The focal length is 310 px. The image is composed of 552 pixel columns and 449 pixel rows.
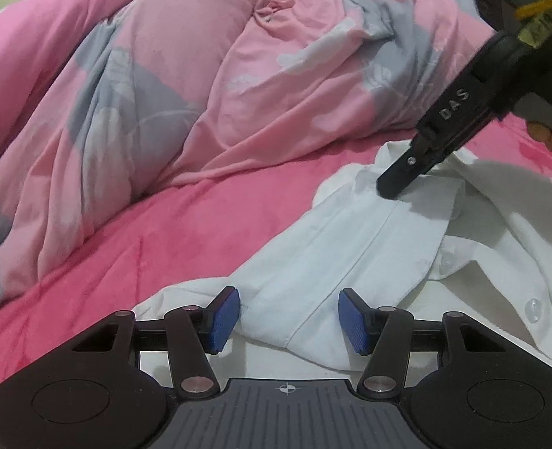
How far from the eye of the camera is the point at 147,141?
282mm

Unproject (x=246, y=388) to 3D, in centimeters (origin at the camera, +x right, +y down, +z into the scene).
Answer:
(-0.7, 3.7, 6.2)

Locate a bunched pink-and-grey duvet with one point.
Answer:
[213, 74]

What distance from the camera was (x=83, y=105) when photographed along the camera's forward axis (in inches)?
9.71

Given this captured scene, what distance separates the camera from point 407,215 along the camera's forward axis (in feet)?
0.59

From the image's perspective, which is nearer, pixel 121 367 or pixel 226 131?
pixel 121 367

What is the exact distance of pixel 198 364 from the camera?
0.227ft

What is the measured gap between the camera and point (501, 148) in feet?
0.84

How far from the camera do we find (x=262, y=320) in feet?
0.48

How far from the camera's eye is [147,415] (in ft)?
0.16

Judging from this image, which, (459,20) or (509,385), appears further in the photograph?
(459,20)

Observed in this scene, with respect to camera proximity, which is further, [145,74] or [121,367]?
[145,74]

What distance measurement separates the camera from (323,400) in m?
0.06

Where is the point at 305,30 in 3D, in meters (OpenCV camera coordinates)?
(0.034, -0.236, 0.321)

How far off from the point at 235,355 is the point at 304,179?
0.568ft

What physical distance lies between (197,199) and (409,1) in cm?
34.6

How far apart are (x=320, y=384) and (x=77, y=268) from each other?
0.837 feet

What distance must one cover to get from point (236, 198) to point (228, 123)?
3.63 inches
